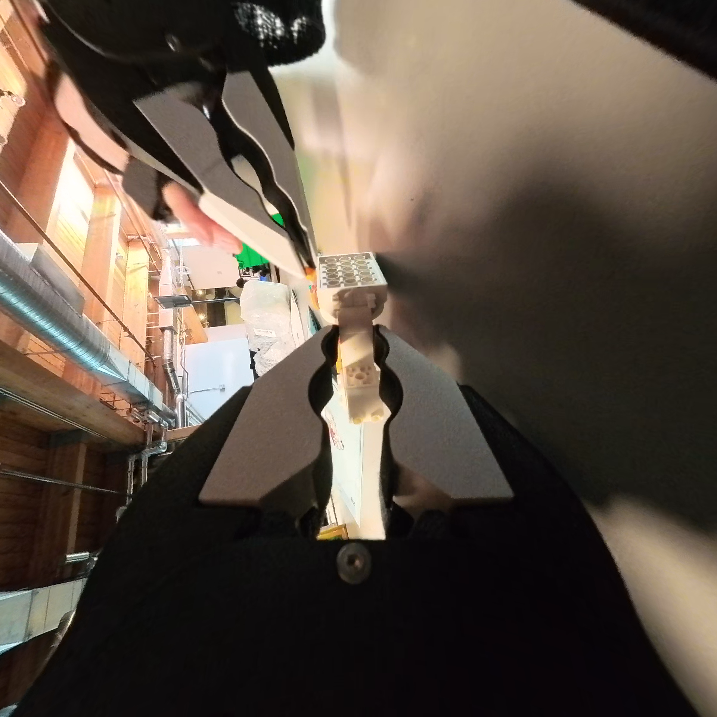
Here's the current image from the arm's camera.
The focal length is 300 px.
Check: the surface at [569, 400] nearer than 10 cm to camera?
yep
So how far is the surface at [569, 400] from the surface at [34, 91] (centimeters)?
roughly 727.2 cm
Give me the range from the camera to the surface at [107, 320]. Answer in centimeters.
roughly 444.1 cm
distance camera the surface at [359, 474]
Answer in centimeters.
roughly 29.3 cm
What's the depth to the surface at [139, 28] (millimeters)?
roughly 129 mm
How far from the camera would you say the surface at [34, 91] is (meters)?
roughly 4.240 m
